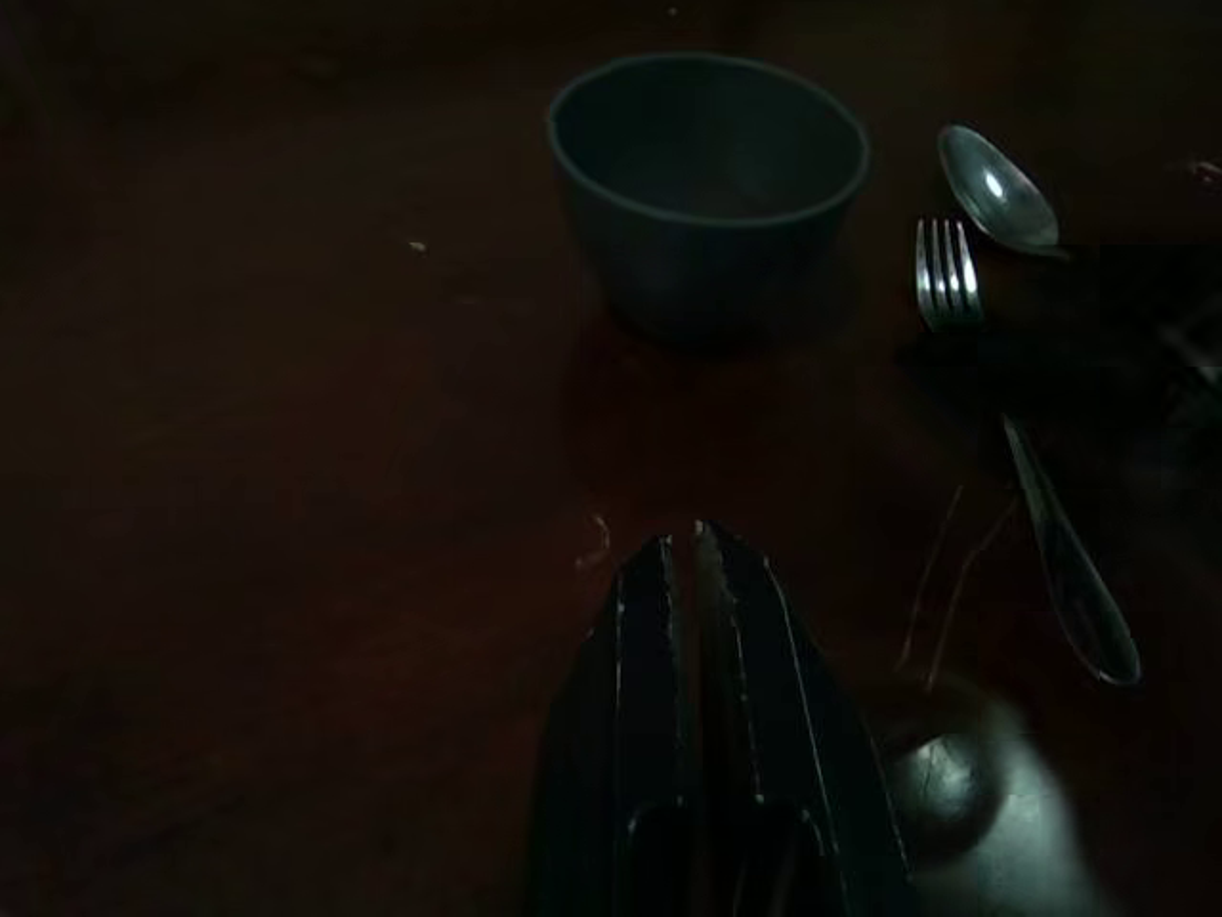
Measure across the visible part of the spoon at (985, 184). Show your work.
Actual span ≈ 7.3 cm
Opposite edges: (939, 138), (1059, 259)
Span in the image = √((1059 − 939)² + (259 − 138)²) = 170 px
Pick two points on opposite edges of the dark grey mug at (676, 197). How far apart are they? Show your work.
Actual span ≈ 9.5 cm
Opposite edges: (571, 222), (867, 153)
Span in the image = √((867 − 571)² + (222 − 153)²) = 304 px
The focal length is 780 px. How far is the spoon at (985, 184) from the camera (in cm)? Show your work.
Depth = focal length × actual span ÷ span in the image = 780 × 7.3 ÷ 170 = 33.5 cm
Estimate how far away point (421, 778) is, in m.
0.18
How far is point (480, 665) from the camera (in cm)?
20.4
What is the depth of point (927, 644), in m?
0.22
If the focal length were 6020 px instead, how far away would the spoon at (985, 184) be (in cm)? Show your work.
Depth = focal length × actual span ÷ span in the image = 6020 × 7.3 ÷ 170 = 258.5 cm
